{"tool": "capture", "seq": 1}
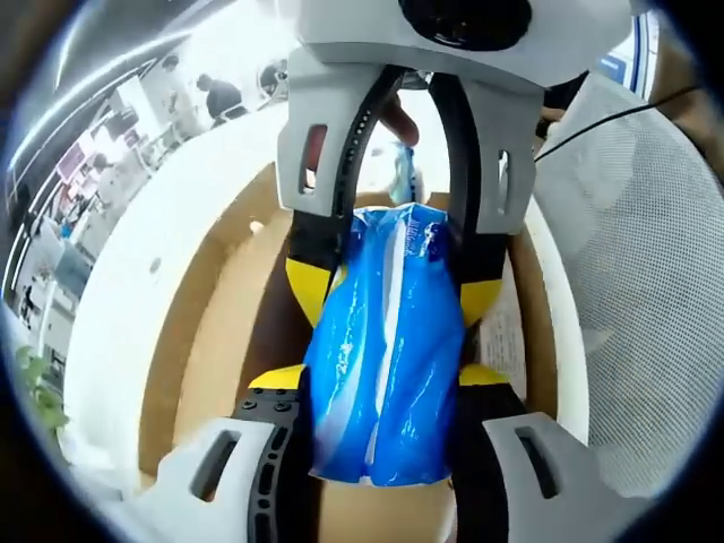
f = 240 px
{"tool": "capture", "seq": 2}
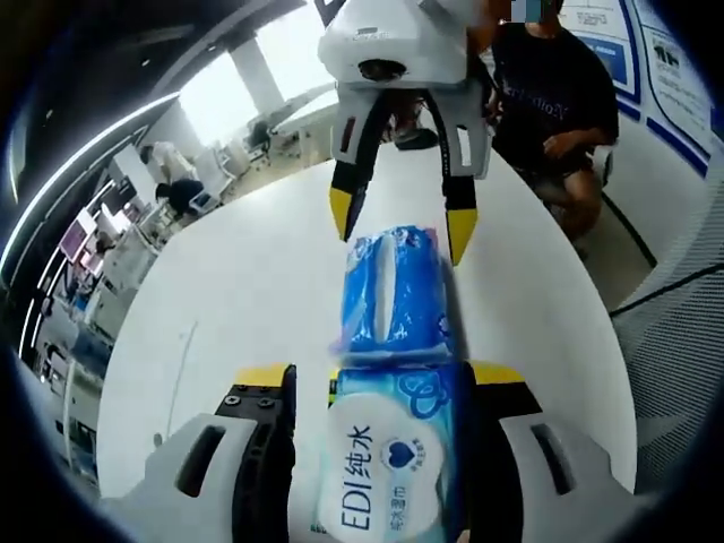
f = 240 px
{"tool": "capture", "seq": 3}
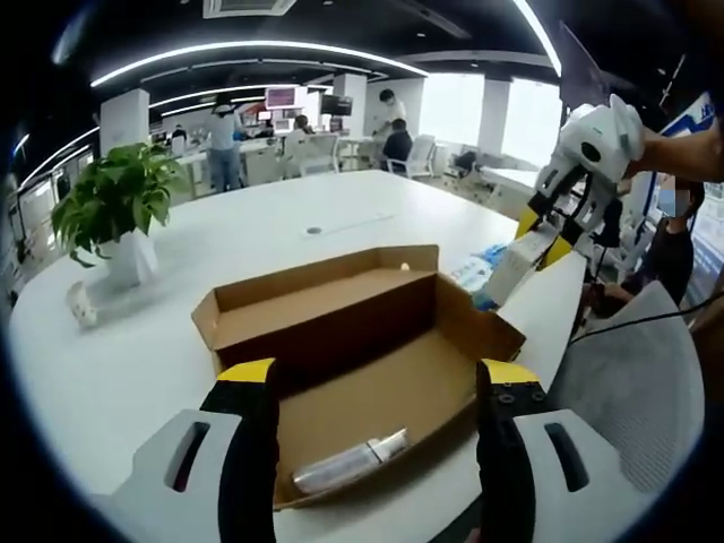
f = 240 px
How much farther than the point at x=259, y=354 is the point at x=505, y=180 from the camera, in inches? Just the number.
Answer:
74.0
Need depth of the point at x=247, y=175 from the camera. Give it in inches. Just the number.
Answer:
106.5
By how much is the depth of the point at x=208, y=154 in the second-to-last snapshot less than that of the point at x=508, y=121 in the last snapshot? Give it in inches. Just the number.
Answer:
52.1
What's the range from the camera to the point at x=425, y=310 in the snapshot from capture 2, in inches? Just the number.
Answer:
6.4
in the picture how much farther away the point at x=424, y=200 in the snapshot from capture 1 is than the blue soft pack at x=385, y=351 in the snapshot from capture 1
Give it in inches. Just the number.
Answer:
7.5
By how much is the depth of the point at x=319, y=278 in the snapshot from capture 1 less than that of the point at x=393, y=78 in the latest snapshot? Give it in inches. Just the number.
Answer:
199.5
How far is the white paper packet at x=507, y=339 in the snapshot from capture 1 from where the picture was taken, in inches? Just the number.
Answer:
4.6
